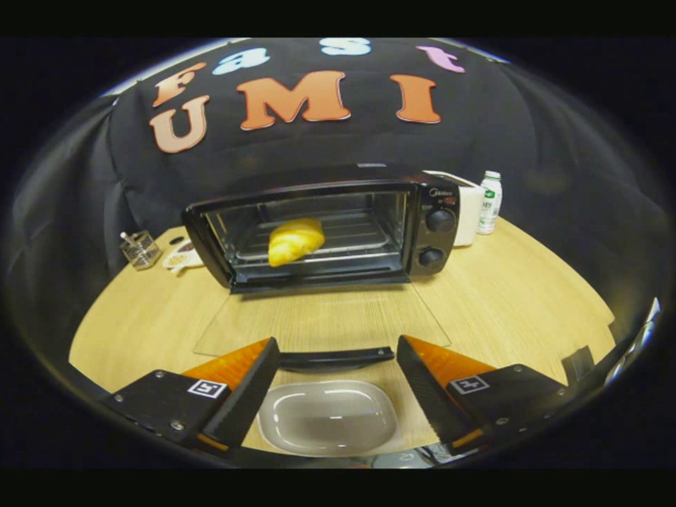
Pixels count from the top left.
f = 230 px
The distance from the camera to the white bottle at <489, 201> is 43 cm.
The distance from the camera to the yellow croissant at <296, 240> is 30 cm.
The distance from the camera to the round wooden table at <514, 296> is 29 cm.
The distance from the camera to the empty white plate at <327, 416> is 17 cm.
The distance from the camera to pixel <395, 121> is 74 cm.
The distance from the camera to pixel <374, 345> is 25 cm.
